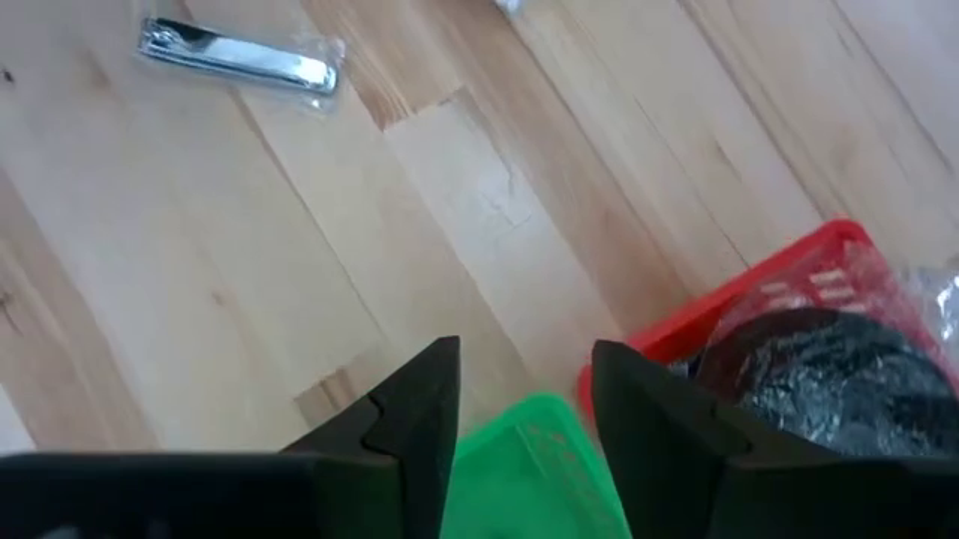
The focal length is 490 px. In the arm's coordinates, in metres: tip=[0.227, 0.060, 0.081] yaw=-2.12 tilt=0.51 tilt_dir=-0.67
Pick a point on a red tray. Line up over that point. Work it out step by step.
Red tray: pixel (779, 300)
Going straight down, the gripper lands at: (491, 349)
Error right in the picture: about 0.098 m
Error up in the picture: about 0.018 m
Picture right, in the arm's axes = (cos(yaw), sin(yaw)) = (cos(-2.12), sin(-2.12)) = (-0.522, -0.853)
Picture up, in the arm's axes = (-sin(yaw), cos(yaw)) = (0.853, -0.522)
Move = error right * picture right + error up * picture up = 0.098 * (-0.522, -0.853) + 0.018 * (0.853, -0.522) = (-0.036, -0.093) m
Goal = tip + move = (0.227, 0.060) + (-0.036, -0.093) = (0.191, -0.033) m
Length of the move = sqrt((-0.036)^2 + (-0.093)^2) = 0.100 m
Lined up to begin with (within 0.02 m)? 0.100 >= 0.02, so no
